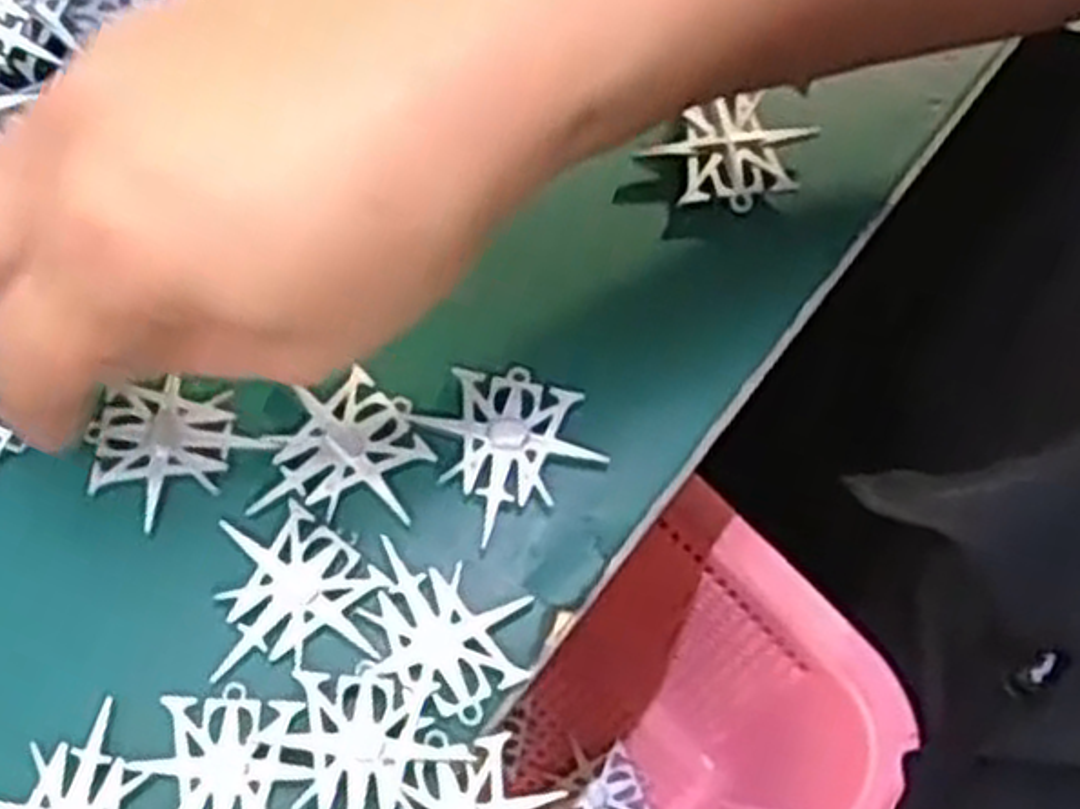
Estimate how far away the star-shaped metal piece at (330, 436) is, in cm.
28.3
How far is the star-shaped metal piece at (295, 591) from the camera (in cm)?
27.1
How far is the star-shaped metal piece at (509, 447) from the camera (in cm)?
28.5
